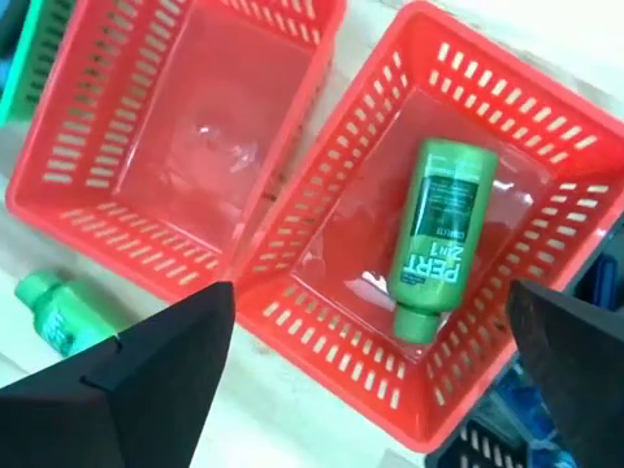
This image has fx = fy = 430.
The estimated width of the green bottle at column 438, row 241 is 1.4 inches.
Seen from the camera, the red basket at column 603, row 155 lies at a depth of 6.8 inches.
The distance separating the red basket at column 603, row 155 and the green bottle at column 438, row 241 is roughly 3.0 inches.
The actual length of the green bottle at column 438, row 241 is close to 3.8 inches.
